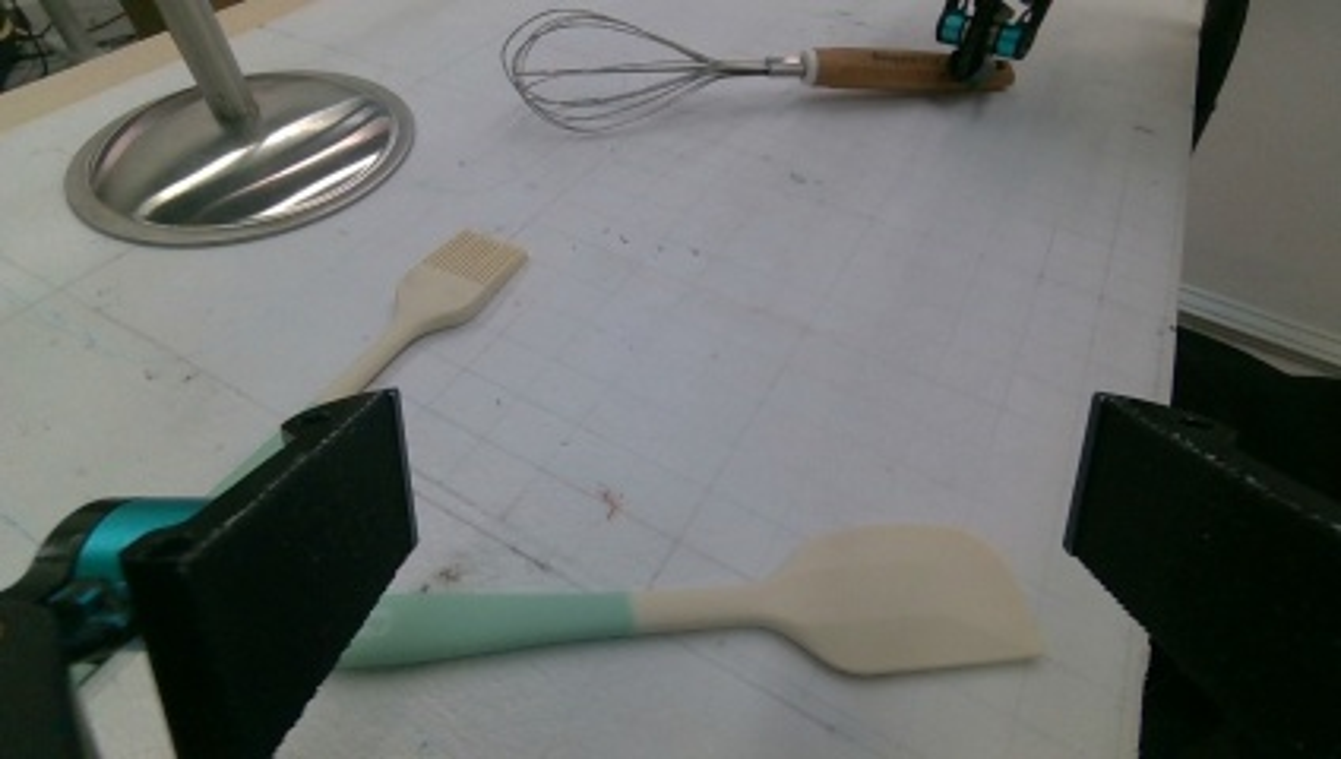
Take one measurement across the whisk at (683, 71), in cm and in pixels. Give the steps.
Real span ≈ 27.5 cm
Endpoints: (507, 71), (1010, 71)
Apparent span = 1010 - 507 = 503 px
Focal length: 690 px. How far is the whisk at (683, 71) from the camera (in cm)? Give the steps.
Distance = focal length × real span / apparent span = 690 × 27.5 / 503 = 37.7 cm
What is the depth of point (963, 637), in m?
0.180
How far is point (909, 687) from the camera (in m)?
0.172
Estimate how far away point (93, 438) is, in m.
0.213
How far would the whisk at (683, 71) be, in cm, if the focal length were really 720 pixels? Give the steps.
Distance = focal length × real span / apparent span = 720 × 27.5 / 503 = 39.4 cm
